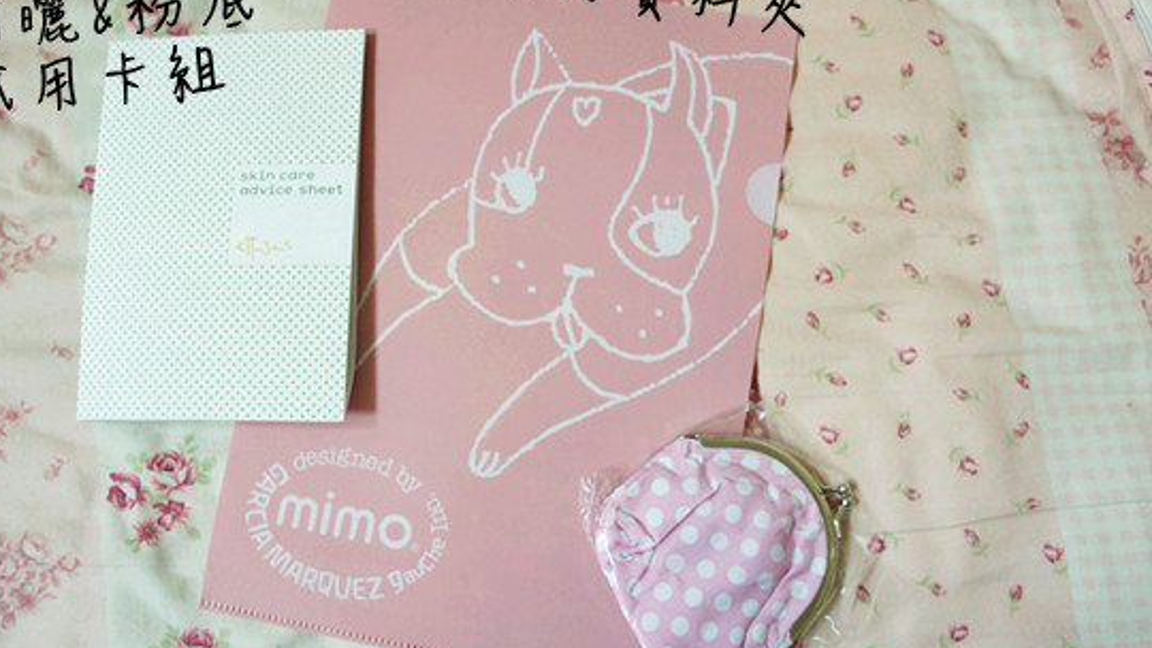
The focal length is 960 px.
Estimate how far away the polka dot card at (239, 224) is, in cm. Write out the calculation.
Opposite edges: (222, 33), (222, 420)
Real span ≈ 17.8 cm
Apparent span = 420 - 33 = 387 px
Distance from the camera = focal length × real span / apparent span = 960 × 17.8 / 387 = 44.2 cm
